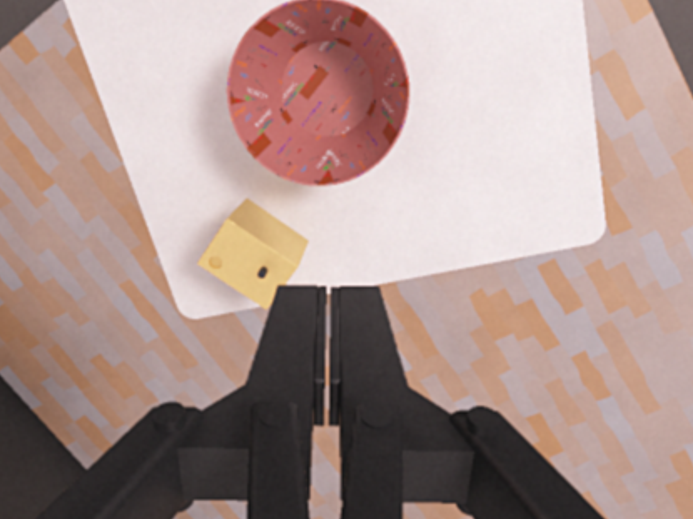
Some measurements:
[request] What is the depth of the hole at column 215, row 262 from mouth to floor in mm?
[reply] 5mm.
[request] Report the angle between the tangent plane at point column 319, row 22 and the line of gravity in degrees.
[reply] 23°.
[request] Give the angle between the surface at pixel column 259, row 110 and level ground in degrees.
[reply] 68°.
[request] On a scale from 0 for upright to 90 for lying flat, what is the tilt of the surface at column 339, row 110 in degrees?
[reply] 90°.
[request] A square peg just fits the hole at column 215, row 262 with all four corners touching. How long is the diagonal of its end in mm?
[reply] 12mm.
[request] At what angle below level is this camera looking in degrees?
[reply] 68°.
